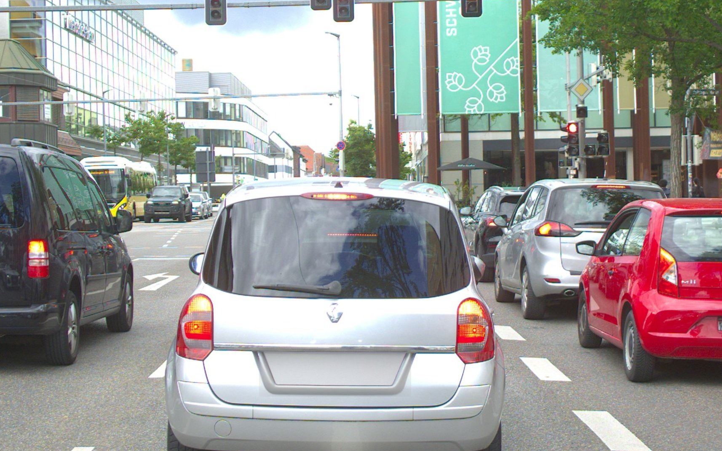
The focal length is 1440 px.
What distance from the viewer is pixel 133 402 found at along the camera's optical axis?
10.2 meters

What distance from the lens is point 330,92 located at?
65215 mm

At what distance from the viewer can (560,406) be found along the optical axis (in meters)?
10.2

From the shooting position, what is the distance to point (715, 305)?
36.1ft

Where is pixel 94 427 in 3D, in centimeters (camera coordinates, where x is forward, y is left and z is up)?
(919, 169, -127)

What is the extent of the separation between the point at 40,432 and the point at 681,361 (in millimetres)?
4844

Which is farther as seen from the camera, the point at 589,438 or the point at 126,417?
the point at 126,417

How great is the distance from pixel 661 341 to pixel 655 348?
7 centimetres

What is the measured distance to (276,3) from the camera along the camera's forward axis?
34752 mm

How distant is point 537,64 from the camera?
213 ft

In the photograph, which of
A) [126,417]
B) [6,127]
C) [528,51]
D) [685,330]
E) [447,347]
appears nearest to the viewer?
[447,347]

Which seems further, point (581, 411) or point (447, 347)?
point (581, 411)

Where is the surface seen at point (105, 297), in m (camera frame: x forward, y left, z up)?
(13.06, 2.30, -0.65)

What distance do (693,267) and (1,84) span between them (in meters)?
64.8

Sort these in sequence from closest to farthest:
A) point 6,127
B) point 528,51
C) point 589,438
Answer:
point 589,438 < point 528,51 < point 6,127

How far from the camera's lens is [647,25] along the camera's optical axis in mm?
25072

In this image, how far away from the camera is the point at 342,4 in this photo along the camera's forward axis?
34.5 metres

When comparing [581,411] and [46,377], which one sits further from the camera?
[46,377]

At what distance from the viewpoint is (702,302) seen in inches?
433

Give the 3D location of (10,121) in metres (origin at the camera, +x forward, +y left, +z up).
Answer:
(72.46, 17.55, 5.16)

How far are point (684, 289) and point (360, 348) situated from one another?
5.01 m

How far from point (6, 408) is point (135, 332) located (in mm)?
4812

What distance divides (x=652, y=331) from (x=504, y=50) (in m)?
54.5
